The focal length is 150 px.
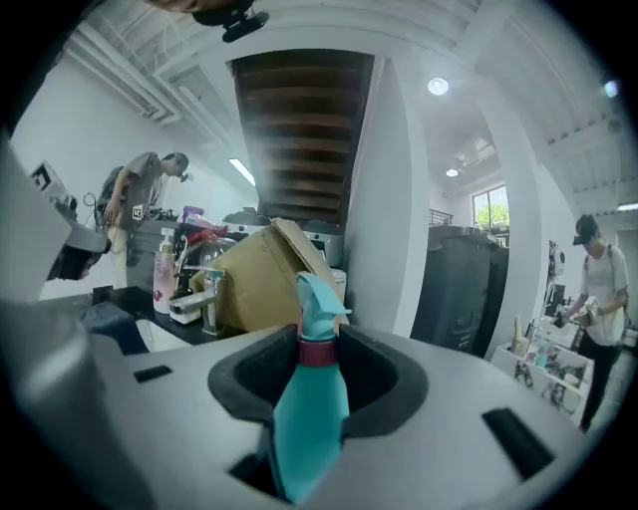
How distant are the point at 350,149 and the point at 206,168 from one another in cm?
264.2

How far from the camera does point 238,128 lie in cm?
164.0

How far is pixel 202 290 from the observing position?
36.2 centimetres

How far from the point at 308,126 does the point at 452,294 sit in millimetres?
1823

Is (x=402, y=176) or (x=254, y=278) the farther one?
(x=402, y=176)

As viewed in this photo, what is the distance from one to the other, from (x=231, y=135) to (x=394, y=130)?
230.8 cm

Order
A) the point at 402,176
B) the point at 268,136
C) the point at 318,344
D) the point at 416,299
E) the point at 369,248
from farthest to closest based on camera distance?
the point at 268,136
the point at 369,248
the point at 402,176
the point at 416,299
the point at 318,344

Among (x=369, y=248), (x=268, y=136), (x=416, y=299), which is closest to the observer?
(x=416, y=299)

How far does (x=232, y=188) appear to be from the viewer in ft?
10.090

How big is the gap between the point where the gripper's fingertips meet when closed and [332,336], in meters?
0.020

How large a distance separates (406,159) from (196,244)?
3.512 feet

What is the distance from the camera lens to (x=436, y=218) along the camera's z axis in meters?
5.511

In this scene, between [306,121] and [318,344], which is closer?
[318,344]

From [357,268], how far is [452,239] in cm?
81.6

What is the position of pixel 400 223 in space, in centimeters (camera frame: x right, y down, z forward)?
(38.1, -13.8, 65.0)

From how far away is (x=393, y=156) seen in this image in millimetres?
751

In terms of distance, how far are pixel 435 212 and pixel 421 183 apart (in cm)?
685.8

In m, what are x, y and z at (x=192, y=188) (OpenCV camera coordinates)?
(-2.216, -1.130, 2.065)

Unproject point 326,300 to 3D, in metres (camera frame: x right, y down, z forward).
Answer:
(0.005, 0.032, 0.099)

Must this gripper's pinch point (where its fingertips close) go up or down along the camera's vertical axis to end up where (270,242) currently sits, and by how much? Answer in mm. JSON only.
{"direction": "up", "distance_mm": 76}

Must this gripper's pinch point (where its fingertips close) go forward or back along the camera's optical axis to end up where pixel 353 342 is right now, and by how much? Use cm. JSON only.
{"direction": "back", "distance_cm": 2.2}

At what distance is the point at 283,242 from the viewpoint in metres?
0.324

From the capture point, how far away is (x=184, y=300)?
9.54 inches

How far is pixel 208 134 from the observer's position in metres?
1.604

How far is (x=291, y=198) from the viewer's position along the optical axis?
2108 mm

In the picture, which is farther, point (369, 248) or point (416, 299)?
point (369, 248)

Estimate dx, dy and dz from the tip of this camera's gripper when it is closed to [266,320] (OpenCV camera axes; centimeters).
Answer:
(-12.9, 12.2, 25.2)
